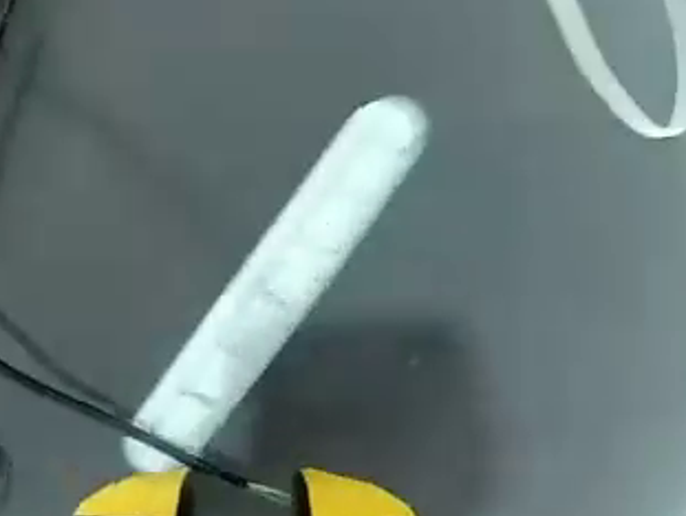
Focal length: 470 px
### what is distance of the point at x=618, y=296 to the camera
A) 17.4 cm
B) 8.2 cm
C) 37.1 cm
A

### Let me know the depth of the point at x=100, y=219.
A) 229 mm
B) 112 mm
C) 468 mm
B

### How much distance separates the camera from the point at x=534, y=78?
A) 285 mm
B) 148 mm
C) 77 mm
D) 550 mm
B

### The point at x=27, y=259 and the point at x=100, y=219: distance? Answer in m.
0.024 m

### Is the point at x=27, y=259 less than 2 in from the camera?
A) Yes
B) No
B

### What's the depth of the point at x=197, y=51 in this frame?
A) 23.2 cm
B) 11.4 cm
B

